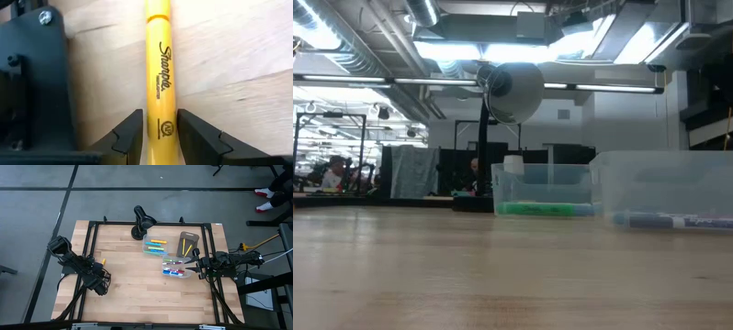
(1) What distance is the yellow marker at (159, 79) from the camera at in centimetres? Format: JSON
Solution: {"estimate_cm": 10.6}
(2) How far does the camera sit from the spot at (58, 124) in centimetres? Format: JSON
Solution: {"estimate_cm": 10.4}
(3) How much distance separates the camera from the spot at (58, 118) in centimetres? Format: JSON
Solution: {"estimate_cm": 10.4}
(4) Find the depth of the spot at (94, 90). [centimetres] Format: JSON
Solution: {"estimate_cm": 13.1}
